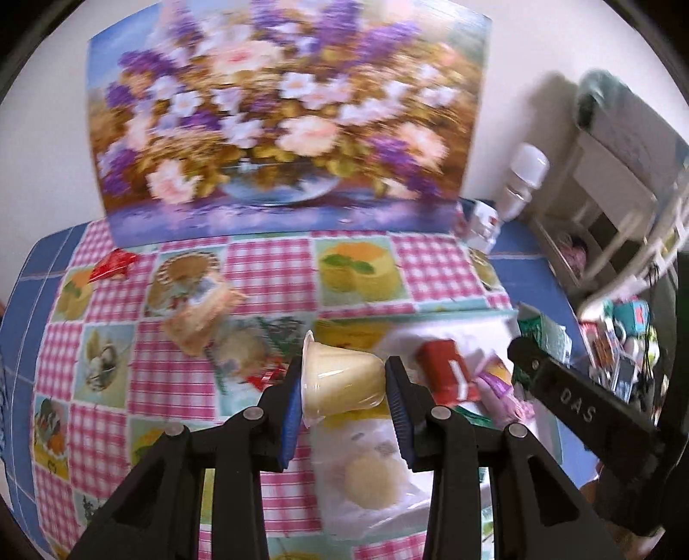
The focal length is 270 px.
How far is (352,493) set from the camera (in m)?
0.179

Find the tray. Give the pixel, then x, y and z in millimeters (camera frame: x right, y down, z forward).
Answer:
(431, 332), at (108, 45, 311)

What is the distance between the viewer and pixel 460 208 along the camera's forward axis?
0.472m

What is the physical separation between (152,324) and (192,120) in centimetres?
27.0

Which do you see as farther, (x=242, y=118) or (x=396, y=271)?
(x=396, y=271)

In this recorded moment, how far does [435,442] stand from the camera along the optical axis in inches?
2.74

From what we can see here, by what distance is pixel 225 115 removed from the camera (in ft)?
0.824

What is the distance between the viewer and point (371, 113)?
0.280 meters

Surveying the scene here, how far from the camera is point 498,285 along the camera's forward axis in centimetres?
37.1

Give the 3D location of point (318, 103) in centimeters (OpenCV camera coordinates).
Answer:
(-3.1, -23.8, 26.3)

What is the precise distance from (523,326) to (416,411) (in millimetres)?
128

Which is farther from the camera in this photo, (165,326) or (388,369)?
(165,326)

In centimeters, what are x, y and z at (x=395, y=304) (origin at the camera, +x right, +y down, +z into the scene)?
(6.6, 1.1, 33.0)

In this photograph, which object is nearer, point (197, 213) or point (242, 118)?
point (242, 118)

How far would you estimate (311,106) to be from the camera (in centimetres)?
26.4

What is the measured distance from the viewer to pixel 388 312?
1.062ft

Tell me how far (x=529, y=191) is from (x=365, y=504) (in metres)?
0.361

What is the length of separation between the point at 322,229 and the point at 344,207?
46 millimetres
